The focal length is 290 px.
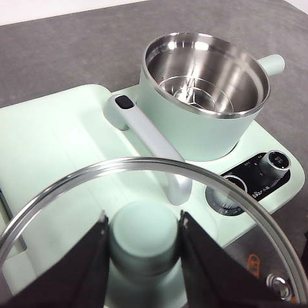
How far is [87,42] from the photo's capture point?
586 mm

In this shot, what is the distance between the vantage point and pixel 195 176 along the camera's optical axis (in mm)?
196

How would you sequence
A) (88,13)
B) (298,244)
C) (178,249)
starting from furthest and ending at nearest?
(88,13), (298,244), (178,249)

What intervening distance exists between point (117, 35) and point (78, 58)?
12.1 cm

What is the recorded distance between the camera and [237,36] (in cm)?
71.0

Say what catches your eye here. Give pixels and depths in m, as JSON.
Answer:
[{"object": "small steamer", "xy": [203, 95], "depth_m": 0.422}, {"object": "control dials", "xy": [255, 176], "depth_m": 0.373}]

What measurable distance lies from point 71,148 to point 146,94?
0.349ft

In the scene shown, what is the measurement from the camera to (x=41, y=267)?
238mm

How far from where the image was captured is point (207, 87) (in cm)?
42.3

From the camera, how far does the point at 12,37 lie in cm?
55.2

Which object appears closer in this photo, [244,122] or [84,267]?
[84,267]

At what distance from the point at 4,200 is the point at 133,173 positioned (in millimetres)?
129

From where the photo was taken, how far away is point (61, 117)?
13.20 inches

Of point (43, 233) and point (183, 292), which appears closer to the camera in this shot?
point (183, 292)

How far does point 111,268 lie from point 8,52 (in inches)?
20.77

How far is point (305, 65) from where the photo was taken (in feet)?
2.237

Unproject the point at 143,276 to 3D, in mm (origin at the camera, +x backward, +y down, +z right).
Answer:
(-108, 45, -4)

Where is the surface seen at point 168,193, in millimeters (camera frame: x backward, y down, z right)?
(-293, 40, 14)
